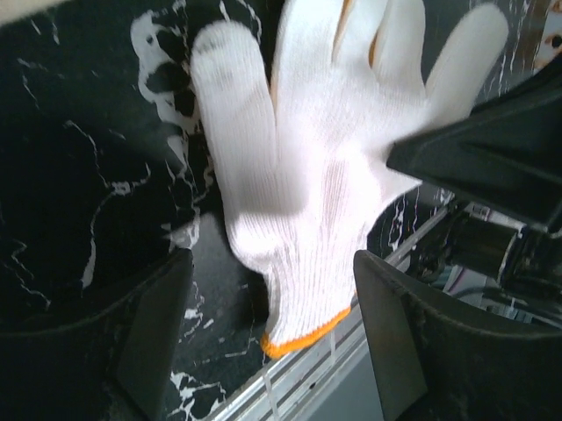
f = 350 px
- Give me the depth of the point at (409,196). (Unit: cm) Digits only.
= 30.8
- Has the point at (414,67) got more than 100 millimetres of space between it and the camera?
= yes
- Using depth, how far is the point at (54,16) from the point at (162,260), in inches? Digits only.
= 3.2
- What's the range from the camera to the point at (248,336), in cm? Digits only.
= 20.3
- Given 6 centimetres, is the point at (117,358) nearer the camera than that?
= no
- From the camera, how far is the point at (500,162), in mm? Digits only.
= 167
